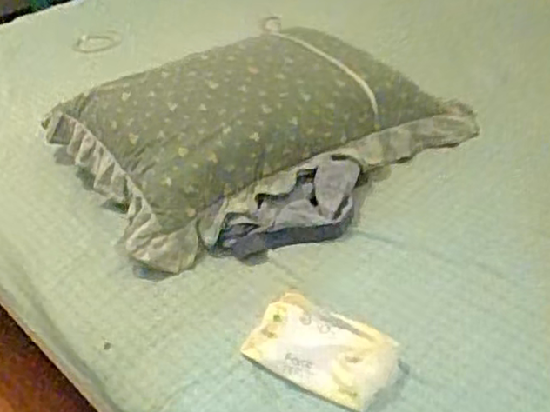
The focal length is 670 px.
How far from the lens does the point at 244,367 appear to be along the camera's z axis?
855mm

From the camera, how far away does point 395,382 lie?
2.696 feet

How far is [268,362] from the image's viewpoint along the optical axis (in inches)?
33.18

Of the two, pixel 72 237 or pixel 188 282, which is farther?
pixel 72 237

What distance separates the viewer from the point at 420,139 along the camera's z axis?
128.1cm

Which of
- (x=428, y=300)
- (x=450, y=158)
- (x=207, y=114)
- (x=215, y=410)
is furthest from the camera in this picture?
(x=450, y=158)

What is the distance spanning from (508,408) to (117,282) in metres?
0.554

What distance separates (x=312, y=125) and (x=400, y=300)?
13.71 inches

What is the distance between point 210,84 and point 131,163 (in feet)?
0.624

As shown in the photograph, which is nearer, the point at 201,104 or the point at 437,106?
the point at 201,104

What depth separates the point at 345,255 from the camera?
3.369ft

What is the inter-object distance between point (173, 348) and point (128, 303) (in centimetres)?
11.1

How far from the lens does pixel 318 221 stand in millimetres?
1063

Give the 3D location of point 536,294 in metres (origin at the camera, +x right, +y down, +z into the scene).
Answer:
(0.358, 0.122, 0.957)

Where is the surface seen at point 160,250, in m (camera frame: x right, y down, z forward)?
(-0.171, 0.067, 0.991)

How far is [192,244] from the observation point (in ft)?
3.346

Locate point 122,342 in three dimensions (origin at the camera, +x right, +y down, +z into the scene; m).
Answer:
(-0.209, 0.188, 0.905)

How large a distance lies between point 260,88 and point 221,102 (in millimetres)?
77

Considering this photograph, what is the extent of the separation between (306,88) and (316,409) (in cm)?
58.7

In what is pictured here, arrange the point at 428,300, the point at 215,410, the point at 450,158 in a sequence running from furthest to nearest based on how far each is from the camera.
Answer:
the point at 450,158 > the point at 428,300 > the point at 215,410

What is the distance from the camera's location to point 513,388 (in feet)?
2.721

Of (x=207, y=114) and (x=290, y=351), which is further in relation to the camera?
(x=207, y=114)

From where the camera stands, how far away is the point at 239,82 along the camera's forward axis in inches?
44.87
